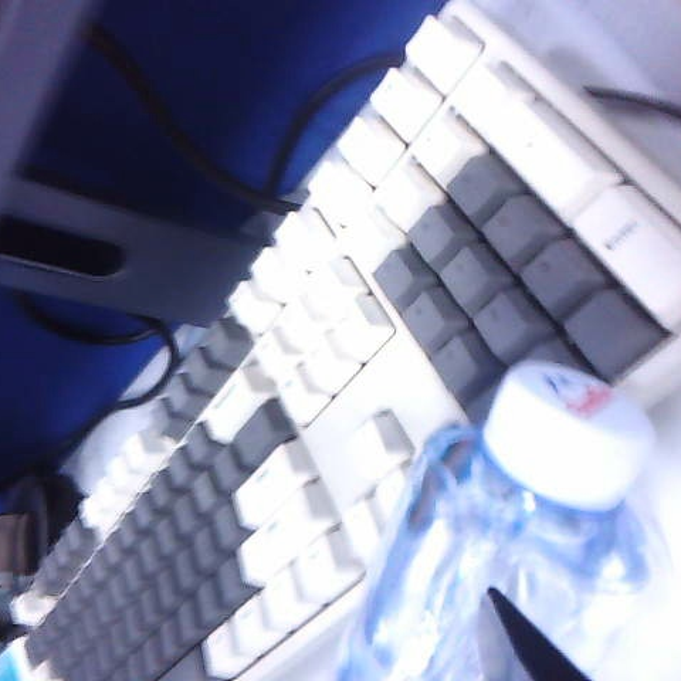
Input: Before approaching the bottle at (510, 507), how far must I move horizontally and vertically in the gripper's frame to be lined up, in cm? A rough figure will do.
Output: It's 6 centimeters right and 3 centimeters down.
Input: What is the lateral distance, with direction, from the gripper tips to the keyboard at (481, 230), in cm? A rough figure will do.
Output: That's 6 centimeters right.
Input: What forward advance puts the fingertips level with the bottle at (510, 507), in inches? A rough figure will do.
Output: Approximately 2 inches.
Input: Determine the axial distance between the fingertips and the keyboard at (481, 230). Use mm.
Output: 128 millimeters forward.
